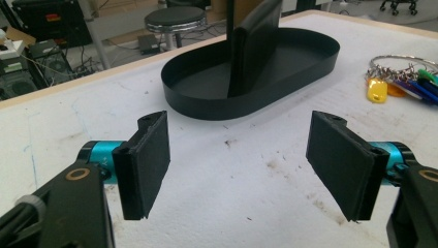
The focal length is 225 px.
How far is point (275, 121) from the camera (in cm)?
25.8
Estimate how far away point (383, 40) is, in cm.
43.4
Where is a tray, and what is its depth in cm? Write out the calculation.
Pixel: (288, 78)
Opposite edges: (233, 34), (269, 104)
Span in the image = √((269 − 233)² + (104 − 34)²) = 79 px
Actual span ≈ 9.4 cm
Distance = focal length × actual span / span in the image = 225 × 9.4 / 79 = 26.8 cm
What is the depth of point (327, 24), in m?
0.53
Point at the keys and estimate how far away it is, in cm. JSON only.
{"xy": [401, 80], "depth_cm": 28.6}
